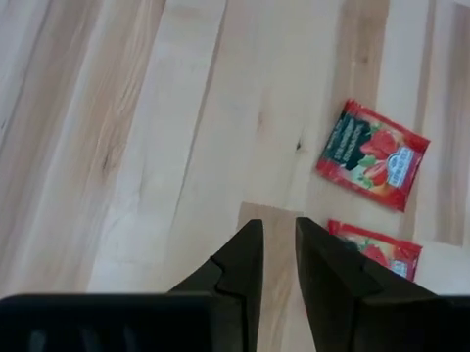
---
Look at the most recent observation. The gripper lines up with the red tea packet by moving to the right.
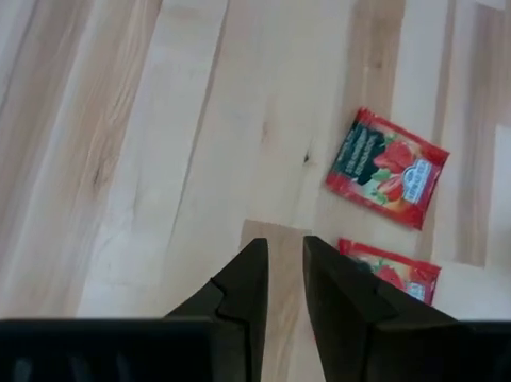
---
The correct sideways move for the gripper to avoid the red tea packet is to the left.
